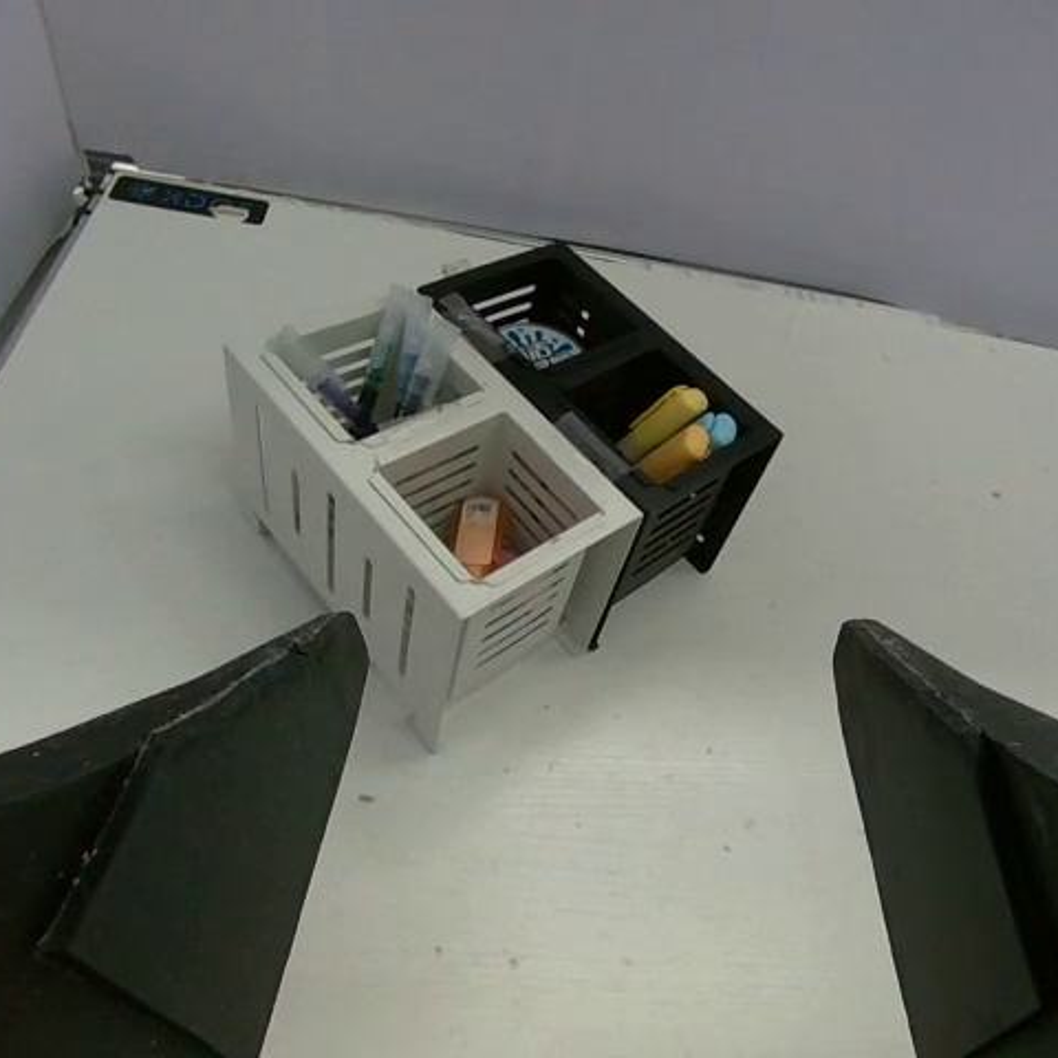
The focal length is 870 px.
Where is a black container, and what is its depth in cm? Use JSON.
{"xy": [631, 362], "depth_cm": 47.9}
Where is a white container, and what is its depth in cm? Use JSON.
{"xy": [362, 512], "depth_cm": 37.7}
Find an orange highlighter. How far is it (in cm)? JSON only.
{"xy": [679, 406], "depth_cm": 46.5}
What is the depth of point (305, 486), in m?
0.415
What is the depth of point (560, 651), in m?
0.505
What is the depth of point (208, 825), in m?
0.097
